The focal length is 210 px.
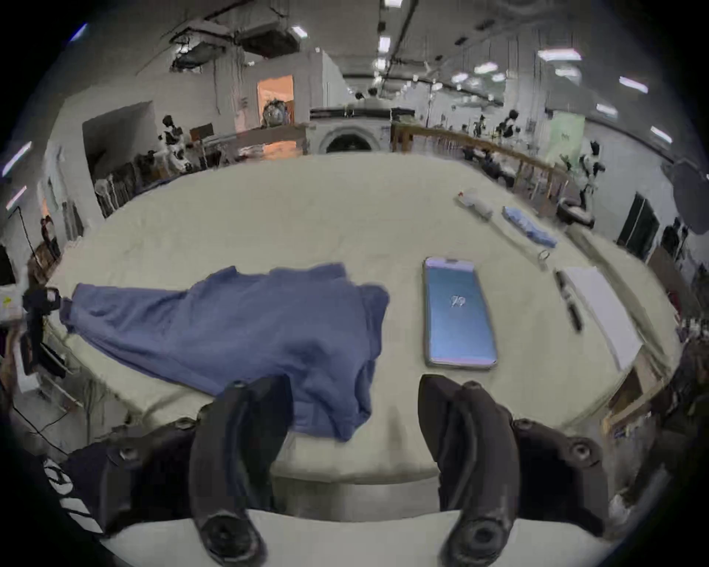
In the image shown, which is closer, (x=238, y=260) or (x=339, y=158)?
(x=238, y=260)

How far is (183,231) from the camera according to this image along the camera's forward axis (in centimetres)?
36.4

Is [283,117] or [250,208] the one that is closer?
[250,208]

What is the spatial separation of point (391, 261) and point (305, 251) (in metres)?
0.122

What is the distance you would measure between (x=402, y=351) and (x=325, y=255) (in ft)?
0.544

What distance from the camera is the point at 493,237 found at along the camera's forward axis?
0.331m

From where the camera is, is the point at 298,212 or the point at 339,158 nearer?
the point at 298,212

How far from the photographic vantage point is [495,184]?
0.669m

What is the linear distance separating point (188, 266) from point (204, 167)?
5.915 metres

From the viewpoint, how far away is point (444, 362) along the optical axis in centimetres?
16.2

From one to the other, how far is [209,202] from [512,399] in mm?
735

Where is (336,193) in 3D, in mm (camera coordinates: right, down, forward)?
(-42, -208, 457)

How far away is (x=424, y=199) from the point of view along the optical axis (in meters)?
0.442

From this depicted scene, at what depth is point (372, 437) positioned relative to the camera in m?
0.130

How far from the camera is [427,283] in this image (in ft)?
0.765

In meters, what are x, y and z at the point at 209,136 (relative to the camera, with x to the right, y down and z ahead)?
(-3.759, -3.805, 3.679)

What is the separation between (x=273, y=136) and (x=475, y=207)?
166.6cm

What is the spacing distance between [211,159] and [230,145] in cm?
418.2

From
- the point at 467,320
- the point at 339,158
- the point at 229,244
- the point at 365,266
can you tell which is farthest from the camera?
the point at 339,158

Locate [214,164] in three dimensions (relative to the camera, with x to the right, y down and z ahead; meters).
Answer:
(-3.665, -3.141, 4.130)

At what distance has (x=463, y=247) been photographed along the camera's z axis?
0.995 ft

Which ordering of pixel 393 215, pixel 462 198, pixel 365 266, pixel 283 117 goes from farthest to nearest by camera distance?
1. pixel 283 117
2. pixel 462 198
3. pixel 393 215
4. pixel 365 266

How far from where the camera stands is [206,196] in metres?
0.523
